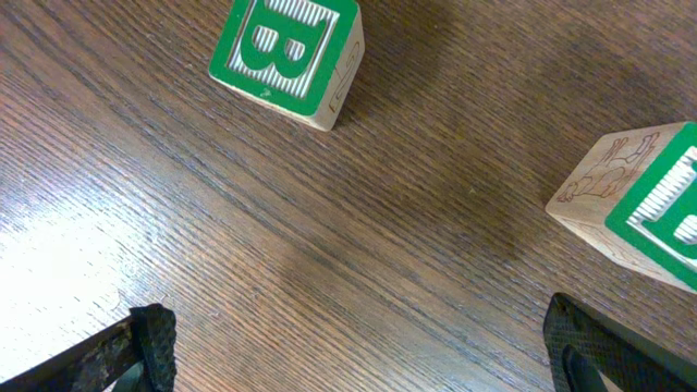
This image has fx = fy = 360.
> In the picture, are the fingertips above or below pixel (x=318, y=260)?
Below
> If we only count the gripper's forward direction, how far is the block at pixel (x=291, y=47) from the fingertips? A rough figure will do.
0.02 m
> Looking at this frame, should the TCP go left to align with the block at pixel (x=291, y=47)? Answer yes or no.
Yes
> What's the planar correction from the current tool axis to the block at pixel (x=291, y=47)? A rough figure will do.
Left 0.01 m, up 0.07 m
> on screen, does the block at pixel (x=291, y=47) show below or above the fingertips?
Above
